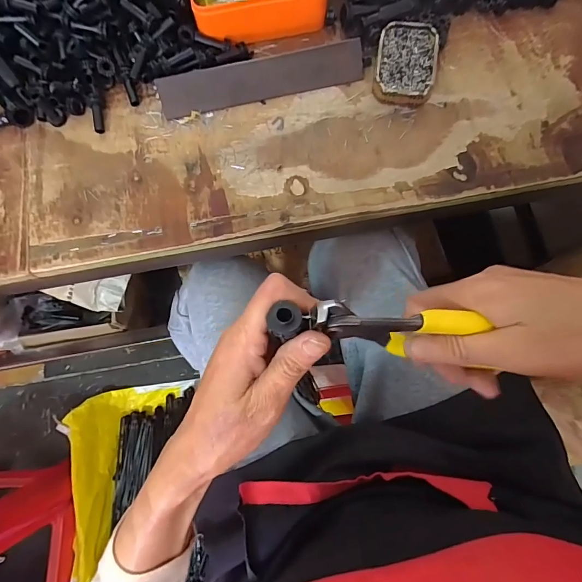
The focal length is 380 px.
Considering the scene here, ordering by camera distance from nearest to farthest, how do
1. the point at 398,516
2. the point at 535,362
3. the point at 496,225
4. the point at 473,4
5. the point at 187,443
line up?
the point at 535,362 → the point at 187,443 → the point at 398,516 → the point at 473,4 → the point at 496,225

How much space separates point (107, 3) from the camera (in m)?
0.40

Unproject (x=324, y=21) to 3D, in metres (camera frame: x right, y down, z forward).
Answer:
(0.037, -0.299, 0.422)

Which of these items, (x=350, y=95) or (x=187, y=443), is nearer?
(x=187, y=443)

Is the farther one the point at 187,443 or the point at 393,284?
the point at 393,284

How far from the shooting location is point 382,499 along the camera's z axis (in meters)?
0.38

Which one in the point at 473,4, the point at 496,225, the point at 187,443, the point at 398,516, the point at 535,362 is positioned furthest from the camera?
the point at 496,225

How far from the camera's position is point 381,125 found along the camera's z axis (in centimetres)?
40.3

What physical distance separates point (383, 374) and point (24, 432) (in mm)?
1072

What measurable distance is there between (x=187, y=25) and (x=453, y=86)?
0.964ft

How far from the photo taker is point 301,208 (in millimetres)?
383

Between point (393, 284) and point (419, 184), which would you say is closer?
point (419, 184)

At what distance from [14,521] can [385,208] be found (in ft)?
3.24

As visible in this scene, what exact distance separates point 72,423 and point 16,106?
81.4 centimetres

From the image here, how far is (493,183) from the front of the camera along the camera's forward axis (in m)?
0.38

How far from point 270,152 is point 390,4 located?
205 millimetres

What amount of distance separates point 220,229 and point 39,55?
26.2cm

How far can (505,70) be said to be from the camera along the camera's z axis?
40.7 cm

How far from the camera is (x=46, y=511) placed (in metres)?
0.86

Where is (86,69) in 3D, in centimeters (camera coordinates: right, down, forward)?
(-21.6, -23.4, 40.0)

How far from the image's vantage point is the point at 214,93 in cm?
40.4

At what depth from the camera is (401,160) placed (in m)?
0.39

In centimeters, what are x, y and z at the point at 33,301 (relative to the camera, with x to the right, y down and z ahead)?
(-63.7, 2.5, 93.7)
